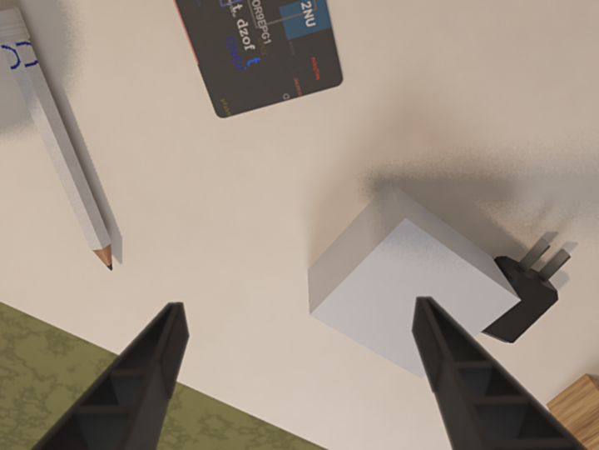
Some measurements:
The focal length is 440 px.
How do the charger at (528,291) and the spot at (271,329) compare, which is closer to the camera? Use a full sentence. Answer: Of the charger at (528,291) and the spot at (271,329), the one in front from the camera's view is the charger at (528,291).
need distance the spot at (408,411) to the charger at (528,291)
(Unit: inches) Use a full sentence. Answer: Taking depth into account, the spot at (408,411) and the charger at (528,291) are 4.7 inches apart.
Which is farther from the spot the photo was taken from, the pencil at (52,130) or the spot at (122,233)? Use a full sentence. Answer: Comparing the pencil at (52,130) with the spot at (122,233), the object at greater depth is the spot at (122,233).
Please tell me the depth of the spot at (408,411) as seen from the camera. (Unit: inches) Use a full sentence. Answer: The spot at (408,411) has a depth from the camera of 11.0 inches.
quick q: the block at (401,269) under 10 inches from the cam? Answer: Yes
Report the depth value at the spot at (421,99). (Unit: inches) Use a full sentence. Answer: Along the camera's viewing axis, the spot at (421,99) is 7.1 inches out.
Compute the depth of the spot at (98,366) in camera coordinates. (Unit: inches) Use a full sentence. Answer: The distance between the lens and the spot at (98,366) is 62.4 inches.
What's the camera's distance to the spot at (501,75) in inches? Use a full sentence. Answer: From where the picture was taken, the spot at (501,75) is about 6.9 inches away.
